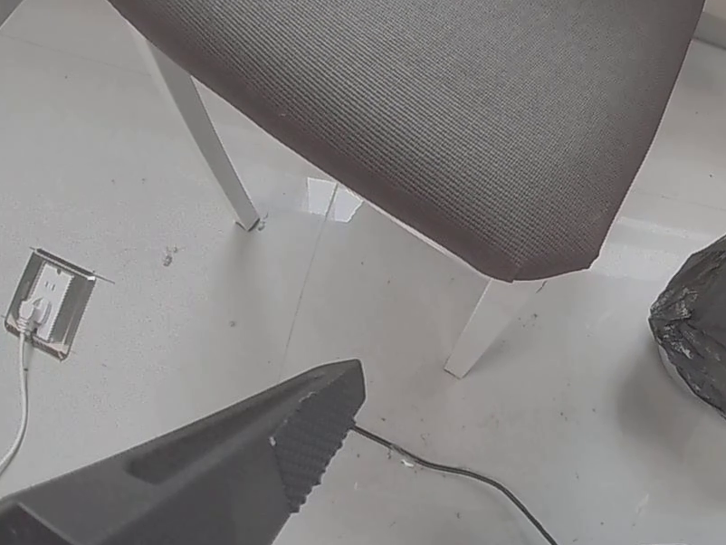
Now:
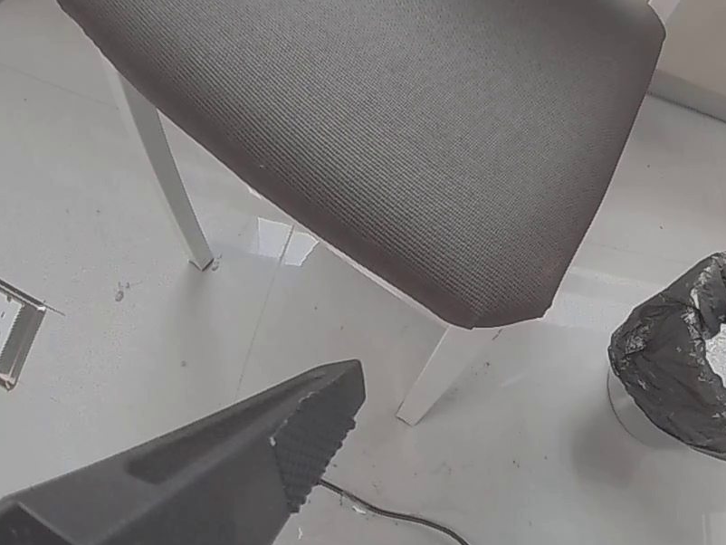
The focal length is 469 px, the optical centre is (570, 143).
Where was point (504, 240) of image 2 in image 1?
[546, 185]
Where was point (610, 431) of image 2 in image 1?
[658, 385]
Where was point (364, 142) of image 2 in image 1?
[391, 84]
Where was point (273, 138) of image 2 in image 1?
[294, 85]
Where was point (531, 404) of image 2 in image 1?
[579, 355]
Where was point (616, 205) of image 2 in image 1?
[664, 153]
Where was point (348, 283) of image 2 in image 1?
[393, 237]
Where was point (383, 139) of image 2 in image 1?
[412, 80]
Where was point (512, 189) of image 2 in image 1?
[554, 130]
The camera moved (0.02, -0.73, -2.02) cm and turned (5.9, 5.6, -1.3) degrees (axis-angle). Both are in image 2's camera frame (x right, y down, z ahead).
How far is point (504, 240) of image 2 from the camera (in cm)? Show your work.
Match in image 1: (546, 185)
Lens distortion: small
With the camera's turn undone = (546, 185) rotated by (-5.9, -5.6, 1.3) degrees = (497, 234)
Shift in x = 497 - 504 = -7 px, too small to triangulate
Estimated depth ≈ 21.6 cm
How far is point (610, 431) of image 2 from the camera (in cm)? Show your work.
Match in image 1: (658, 385)
Lens distortion: too large to triangulate
Estimated depth ≈ 60.5 cm
